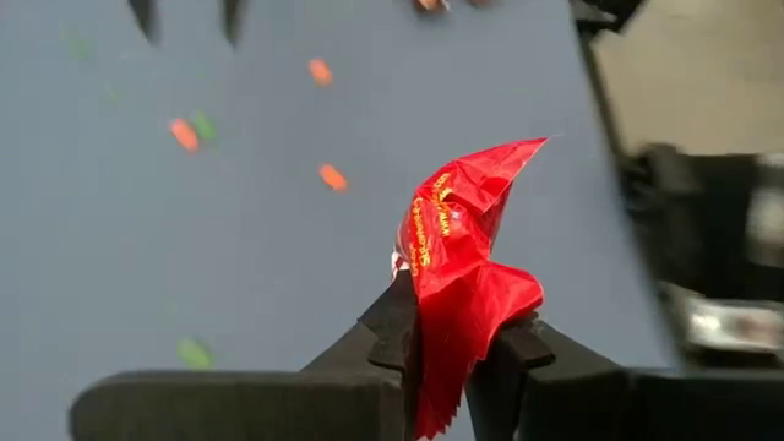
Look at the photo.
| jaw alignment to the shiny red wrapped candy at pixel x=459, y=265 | 0.3 cm right and 2.0 cm up |
